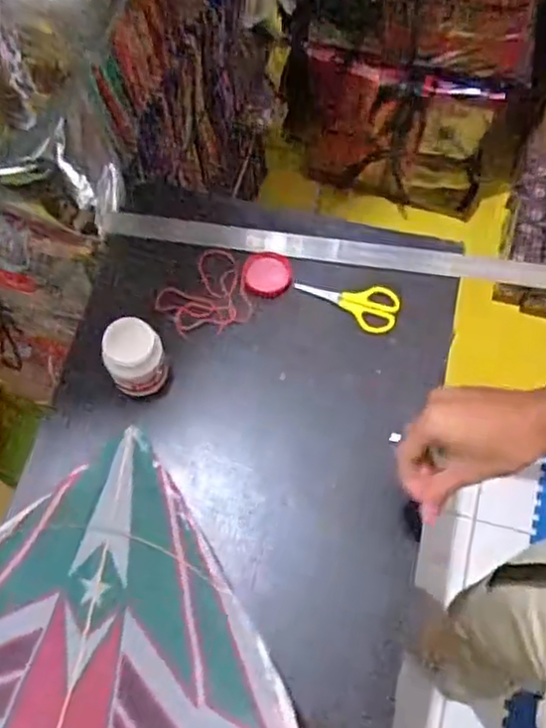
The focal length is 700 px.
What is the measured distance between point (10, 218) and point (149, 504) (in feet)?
1.376

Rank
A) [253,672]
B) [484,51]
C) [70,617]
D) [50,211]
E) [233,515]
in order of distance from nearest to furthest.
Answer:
[253,672] < [70,617] < [233,515] < [50,211] < [484,51]

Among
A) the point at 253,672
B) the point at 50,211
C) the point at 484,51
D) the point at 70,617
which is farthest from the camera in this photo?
the point at 484,51

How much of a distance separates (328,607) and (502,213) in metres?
1.234

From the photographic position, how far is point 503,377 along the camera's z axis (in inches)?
61.96

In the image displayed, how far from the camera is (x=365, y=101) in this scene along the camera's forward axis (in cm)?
144.1

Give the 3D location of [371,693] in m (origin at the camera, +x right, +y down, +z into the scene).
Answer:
(0.085, 0.286, 0.614)

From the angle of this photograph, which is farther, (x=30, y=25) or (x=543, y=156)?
(x=543, y=156)

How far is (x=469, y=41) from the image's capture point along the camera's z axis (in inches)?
49.39

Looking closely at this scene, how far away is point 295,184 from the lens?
1.671 m

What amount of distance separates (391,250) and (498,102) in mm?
728

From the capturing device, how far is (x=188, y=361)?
2.445 ft

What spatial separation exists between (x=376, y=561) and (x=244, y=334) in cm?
26.9

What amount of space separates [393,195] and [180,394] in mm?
1069

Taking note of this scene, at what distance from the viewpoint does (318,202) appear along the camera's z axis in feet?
5.559

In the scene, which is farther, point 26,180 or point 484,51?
point 484,51

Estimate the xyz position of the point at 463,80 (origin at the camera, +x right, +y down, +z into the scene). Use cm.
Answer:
(35.9, -53.5, 132.5)

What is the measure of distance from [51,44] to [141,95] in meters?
0.326

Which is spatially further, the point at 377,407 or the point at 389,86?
the point at 389,86

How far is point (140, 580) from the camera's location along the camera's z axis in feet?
1.948

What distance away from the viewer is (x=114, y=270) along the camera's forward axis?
784 millimetres

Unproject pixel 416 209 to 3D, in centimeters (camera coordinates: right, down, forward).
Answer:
(33.7, -36.5, 165.0)

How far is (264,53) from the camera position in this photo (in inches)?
54.92
